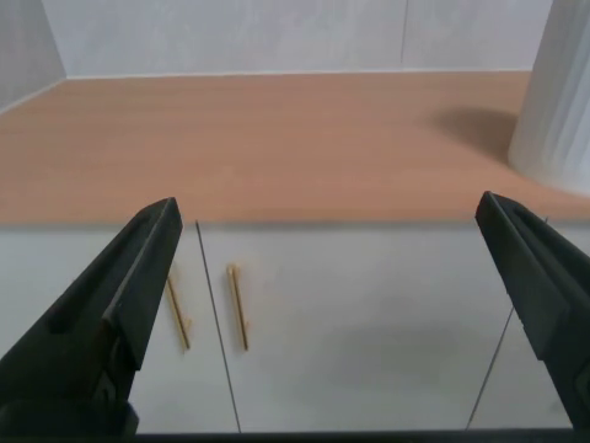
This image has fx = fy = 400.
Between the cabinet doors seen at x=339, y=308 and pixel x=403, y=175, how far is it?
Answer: Approximately 189 mm.
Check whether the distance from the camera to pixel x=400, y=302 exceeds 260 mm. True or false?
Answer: True.
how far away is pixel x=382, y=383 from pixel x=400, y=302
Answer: Approximately 192 mm.
